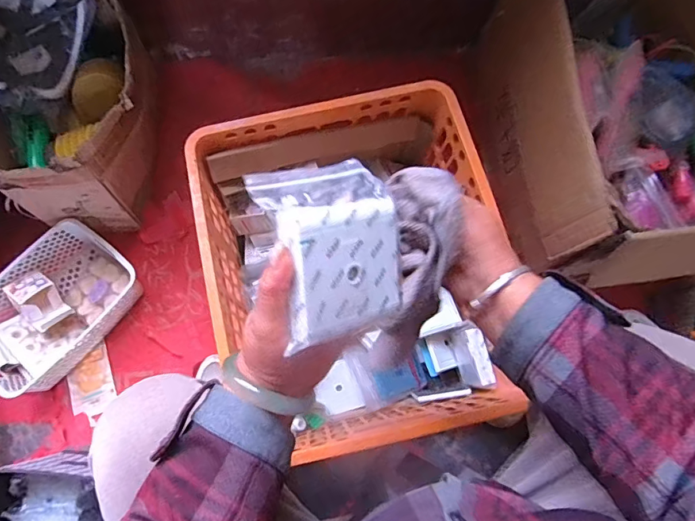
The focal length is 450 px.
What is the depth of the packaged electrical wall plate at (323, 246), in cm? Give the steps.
Endpoints: (312, 167), (355, 336)
Physical size ~ 11.8 cm
Size in pixels = sqrt((355 - 312)**2 + (336 - 167)**2) = 174 px
Depth = focal length * physical size / size in pixels = 450 * 11.8 / 174 = 30.5 cm
